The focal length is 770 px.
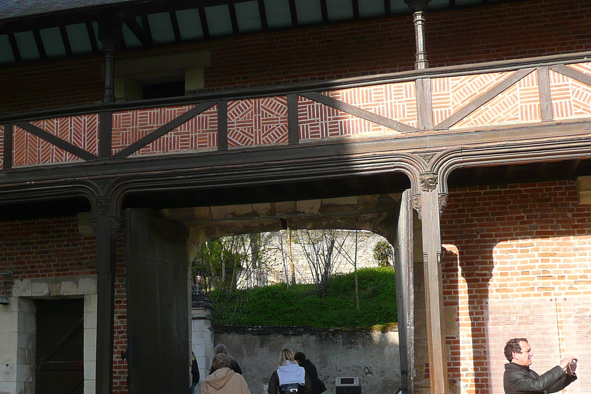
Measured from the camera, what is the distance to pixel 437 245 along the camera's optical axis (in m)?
7.84

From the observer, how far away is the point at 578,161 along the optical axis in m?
8.60

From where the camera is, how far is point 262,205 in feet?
33.6

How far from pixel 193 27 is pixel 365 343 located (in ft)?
33.1

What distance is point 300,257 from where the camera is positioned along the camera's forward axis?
25064mm

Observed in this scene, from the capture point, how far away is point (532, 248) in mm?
9102

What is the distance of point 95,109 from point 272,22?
8.45ft

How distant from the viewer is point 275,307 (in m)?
21.3

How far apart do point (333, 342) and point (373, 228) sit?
837 cm

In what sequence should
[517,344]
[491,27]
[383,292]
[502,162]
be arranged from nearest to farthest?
1. [517,344]
2. [502,162]
3. [491,27]
4. [383,292]

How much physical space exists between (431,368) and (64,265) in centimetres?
529

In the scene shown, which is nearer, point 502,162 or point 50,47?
point 502,162

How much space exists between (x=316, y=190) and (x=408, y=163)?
1.33m

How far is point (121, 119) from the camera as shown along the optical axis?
8.95 metres

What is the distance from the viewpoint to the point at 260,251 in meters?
23.5

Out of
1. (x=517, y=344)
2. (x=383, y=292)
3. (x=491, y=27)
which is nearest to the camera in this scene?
(x=517, y=344)

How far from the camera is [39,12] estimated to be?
902 cm

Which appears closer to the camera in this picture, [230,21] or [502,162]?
[502,162]

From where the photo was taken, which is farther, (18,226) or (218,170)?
(18,226)

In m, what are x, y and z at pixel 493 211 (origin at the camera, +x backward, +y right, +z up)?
(-9.29, 2.31, -0.17)

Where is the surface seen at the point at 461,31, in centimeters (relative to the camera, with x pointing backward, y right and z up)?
(-981, 203, 203)

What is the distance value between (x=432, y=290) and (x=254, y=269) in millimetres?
16033

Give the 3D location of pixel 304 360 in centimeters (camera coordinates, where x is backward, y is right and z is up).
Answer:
(-1119, 12, -238)
